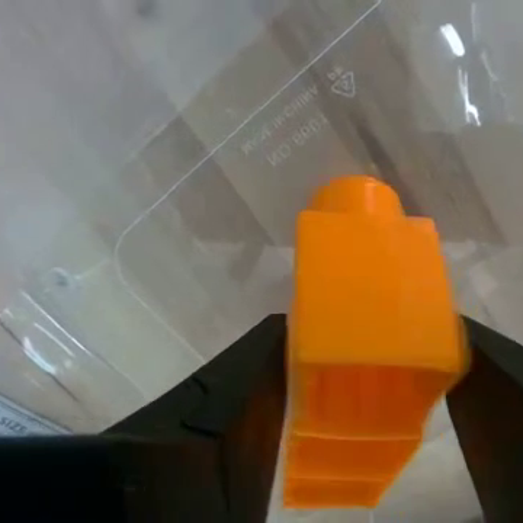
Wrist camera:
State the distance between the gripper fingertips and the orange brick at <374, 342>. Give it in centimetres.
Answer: 2.5
